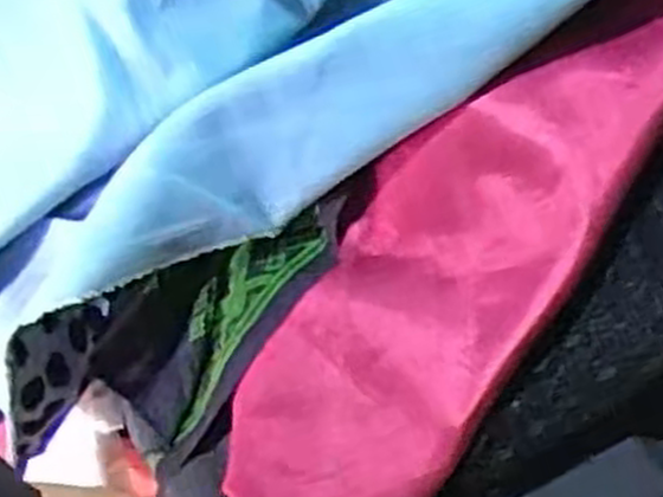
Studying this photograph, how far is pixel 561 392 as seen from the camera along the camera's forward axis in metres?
0.47

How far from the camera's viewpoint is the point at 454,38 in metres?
0.49

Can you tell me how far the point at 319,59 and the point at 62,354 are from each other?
203mm

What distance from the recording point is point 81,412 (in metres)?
0.59

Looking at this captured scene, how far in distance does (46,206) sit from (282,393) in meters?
0.16

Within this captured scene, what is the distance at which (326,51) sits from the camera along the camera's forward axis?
49.3cm

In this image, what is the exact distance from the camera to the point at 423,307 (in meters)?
0.50

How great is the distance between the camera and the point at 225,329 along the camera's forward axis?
1.748 feet

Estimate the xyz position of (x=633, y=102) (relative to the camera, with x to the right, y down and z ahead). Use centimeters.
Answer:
(17.8, -8.7, 52.8)

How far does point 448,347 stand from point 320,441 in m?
0.08

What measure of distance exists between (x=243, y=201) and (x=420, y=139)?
0.340 ft

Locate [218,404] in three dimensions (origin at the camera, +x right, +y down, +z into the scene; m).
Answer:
(-0.057, 0.084, 0.526)

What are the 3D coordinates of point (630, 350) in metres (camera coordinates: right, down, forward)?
(0.160, 0.055, 0.482)

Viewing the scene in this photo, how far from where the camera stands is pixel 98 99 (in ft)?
1.63

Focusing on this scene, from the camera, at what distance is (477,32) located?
495 mm

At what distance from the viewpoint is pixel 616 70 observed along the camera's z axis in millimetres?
533
